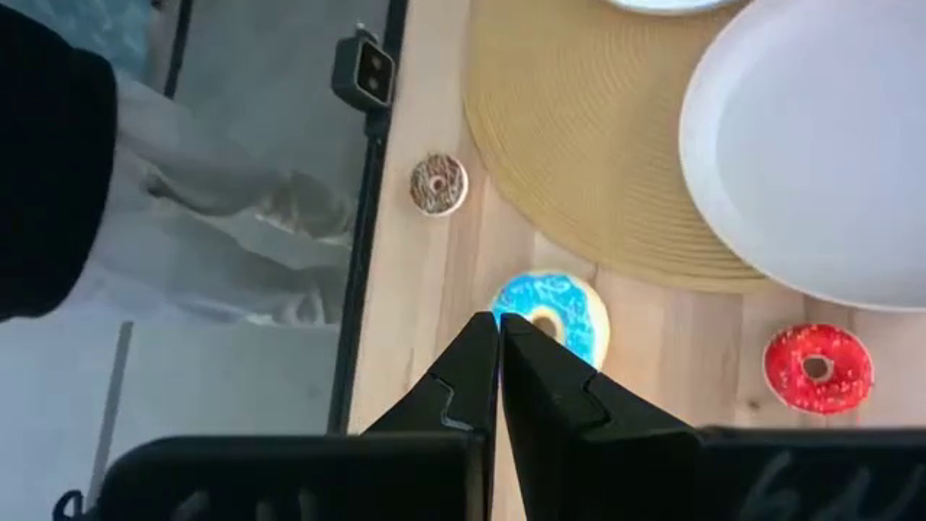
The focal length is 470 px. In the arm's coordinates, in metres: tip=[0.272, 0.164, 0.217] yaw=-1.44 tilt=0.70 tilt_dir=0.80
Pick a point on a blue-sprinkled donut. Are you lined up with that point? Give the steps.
Blue-sprinkled donut: at (544, 295)
Spot straight below the gripper: (638, 341)
Gap right in the image ≈ -0.051 m
Gap up in the image ≈ 0.029 m
Image right, in the arm's axes = (cos(yaw), sin(yaw)) = (cos(-1.44), sin(-1.44)) = (0.130, -0.991)
Image up, in the arm's axes = (-sin(yaw), cos(yaw)) = (0.991, 0.130)
Move = gap right × image right + gap up × image up = -0.051 × (0.130, -0.991) + 0.029 × (0.991, 0.130) = (0.022, 0.054) m
Goal = tip + move = (0.272, 0.164) + (0.022, 0.054) = (0.294, 0.218) m
Length of the move = √(0.022² + 0.054²) = 0.058 m
Lined up (within 0.02 m)? 0.058 ≥ 0.02, so no
